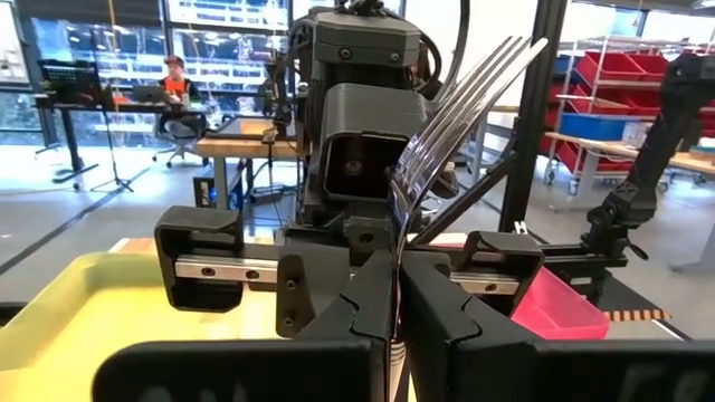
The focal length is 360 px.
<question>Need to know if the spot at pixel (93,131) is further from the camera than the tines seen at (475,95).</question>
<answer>yes</answer>
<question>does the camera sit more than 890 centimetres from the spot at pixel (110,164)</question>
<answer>no</answer>
